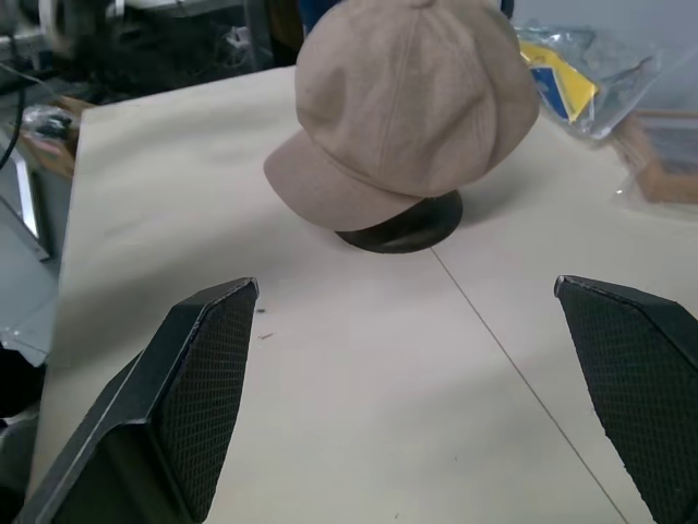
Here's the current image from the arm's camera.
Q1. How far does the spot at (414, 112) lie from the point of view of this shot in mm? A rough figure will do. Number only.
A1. 318

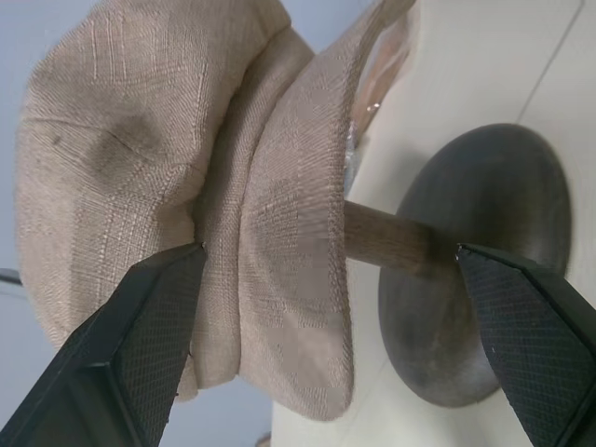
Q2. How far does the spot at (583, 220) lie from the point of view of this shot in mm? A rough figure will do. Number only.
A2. 153

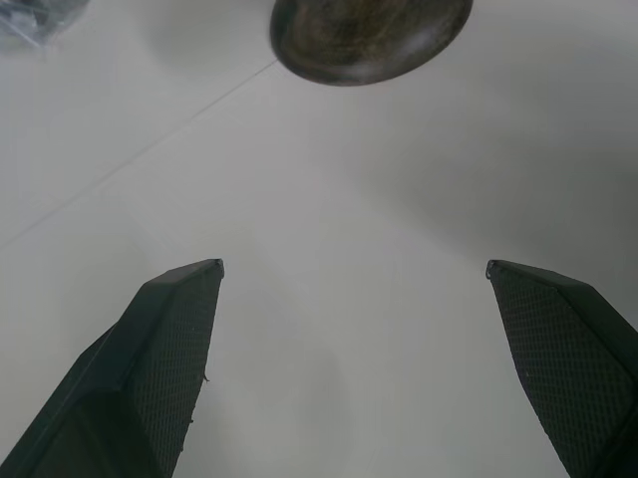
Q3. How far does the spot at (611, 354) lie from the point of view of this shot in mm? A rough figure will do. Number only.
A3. 62

